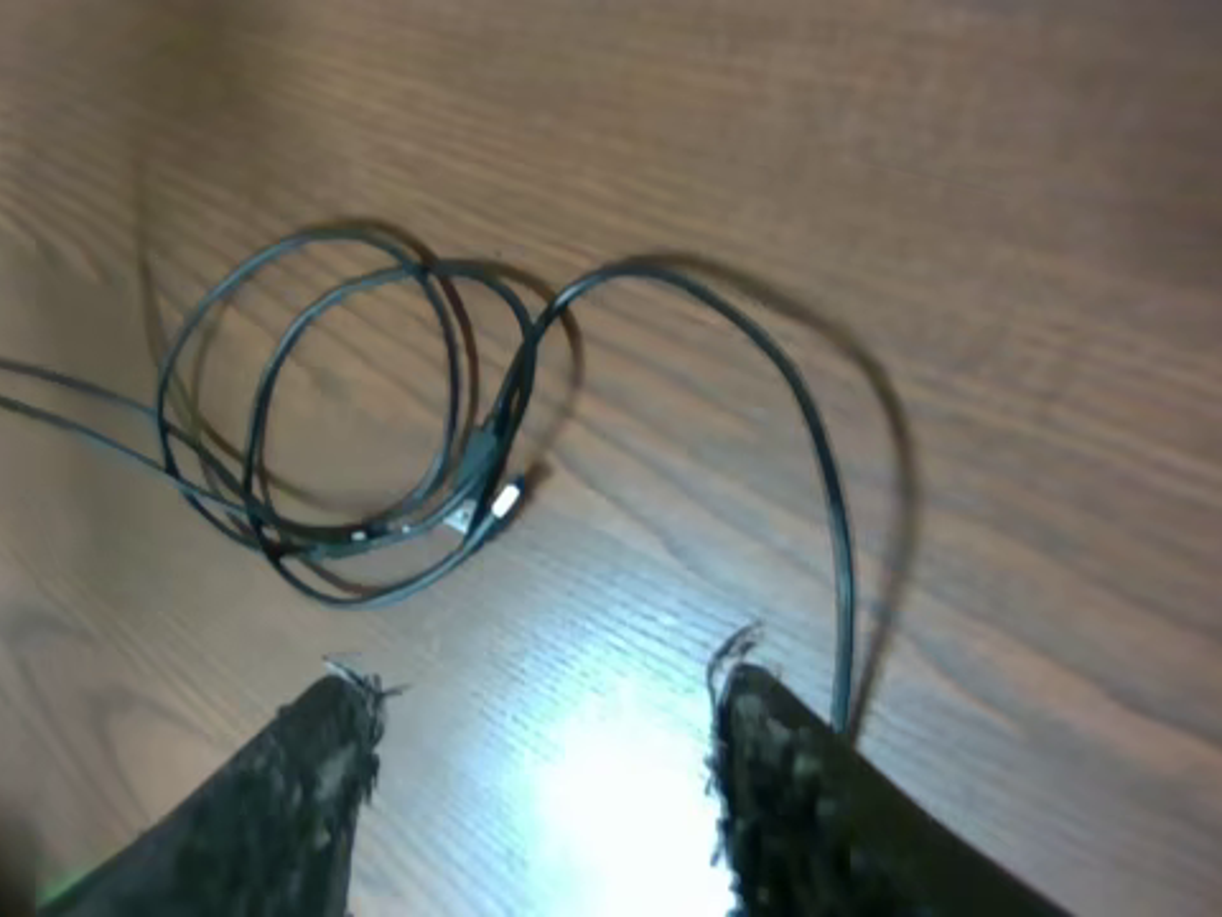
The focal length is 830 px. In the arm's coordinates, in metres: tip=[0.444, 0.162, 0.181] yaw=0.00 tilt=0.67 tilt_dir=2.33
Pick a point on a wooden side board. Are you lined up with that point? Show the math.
Wooden side board: at (1019, 179)
Going straight down, the gripper lands at: (808, 589)
Offset right in the picture ≈ 0.060 m
Offset up in the picture ≈ 0.118 m
Picture right, in the arm's axes = (cos(yaw), sin(yaw)) = (cos(0.00), sin(0.00)) = (1.000, 0.000)
Picture up, in the arm's axes = (-sin(yaw), cos(yaw)) = (0.000, 1.000)
Move = offset right × picture right + offset up × picture up = 0.060 × (1.000, 0.000) + 0.118 × (0.000, 1.000) = (0.060, 0.118) m
Goal = tip + move = (0.444, 0.162) + (0.060, 0.118) = (0.504, 0.280) m
Distance to move = √(0.060² + 0.118²) = 0.132 m
Lined up (within 0.02 m)? 0.132 ≥ 0.02, so no
